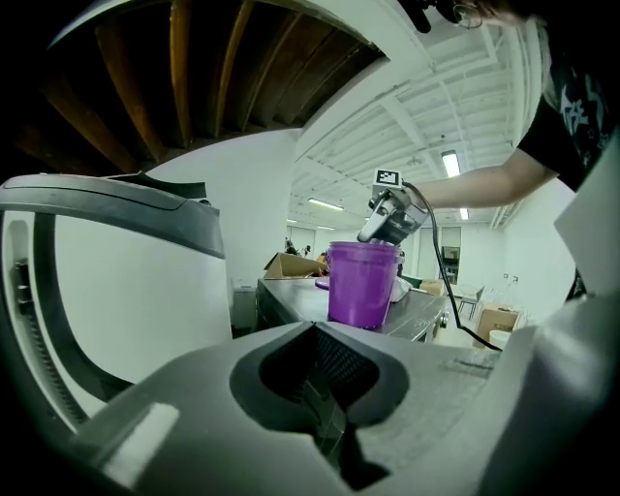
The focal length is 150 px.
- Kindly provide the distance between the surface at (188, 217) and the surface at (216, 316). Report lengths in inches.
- Roughly 6.9in.
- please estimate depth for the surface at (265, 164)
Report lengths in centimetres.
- Around 146.0cm.
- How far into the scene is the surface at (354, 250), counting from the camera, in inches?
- 10.4in.
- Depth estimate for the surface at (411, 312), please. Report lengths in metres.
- Roughly 0.341m.
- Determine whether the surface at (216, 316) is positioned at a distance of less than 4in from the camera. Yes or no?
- no
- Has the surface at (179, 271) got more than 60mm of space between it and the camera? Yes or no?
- yes
